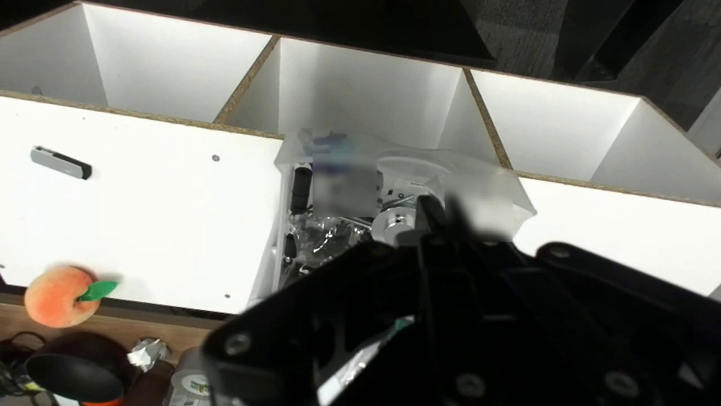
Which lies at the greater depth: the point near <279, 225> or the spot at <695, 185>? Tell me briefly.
The spot at <695, 185> is deeper.
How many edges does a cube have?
12 edges
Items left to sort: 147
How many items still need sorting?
147 items
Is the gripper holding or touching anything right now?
It's over the translucent bin of small parts, but I can't tell whether it's gripping anything.
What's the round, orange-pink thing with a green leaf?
A peach, possibly artificial
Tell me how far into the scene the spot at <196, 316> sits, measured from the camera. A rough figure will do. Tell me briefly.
Looks like 82 cm.
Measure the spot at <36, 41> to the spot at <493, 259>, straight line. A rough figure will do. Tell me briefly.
The distance is about 70 cm.
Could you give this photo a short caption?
Gripper above a bin of small parts
